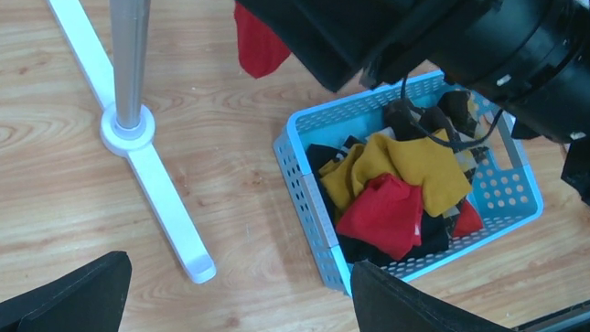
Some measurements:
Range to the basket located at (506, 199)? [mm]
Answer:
approximately 511 millimeters
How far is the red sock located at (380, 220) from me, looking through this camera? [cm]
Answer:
approximately 43.9 centimeters
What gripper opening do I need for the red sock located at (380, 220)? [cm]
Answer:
approximately 7.8 centimeters
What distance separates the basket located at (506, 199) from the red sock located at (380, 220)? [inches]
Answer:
approximately 8.2 inches
